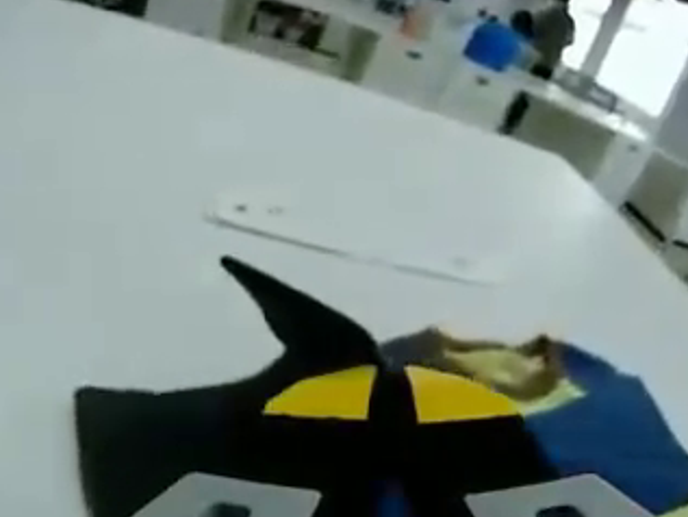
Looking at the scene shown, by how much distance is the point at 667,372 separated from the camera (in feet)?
1.354

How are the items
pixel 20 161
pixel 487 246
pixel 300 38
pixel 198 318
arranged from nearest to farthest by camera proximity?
pixel 198 318 → pixel 20 161 → pixel 487 246 → pixel 300 38

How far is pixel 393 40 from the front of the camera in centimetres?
207.5

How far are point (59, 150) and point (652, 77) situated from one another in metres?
5.677

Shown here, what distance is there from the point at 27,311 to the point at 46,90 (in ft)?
1.166

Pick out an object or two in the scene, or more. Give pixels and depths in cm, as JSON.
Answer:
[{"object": "flat sheet", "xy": [348, 240], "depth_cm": 43.7}]

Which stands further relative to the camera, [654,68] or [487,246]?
[654,68]

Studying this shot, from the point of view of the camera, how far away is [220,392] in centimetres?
25.8

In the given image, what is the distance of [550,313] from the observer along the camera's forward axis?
0.444m

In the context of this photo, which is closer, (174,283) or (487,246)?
(174,283)

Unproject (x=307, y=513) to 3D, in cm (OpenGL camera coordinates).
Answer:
(-0.6, -3.9, -6.2)

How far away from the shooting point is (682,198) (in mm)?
3203

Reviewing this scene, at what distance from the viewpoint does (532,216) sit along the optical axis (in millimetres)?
656

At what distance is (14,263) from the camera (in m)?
0.260

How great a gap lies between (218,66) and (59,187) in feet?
1.547

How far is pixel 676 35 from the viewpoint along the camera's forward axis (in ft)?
12.482

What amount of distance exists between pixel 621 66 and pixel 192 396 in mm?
6006

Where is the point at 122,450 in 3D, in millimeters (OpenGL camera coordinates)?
(-113, -102, -202)
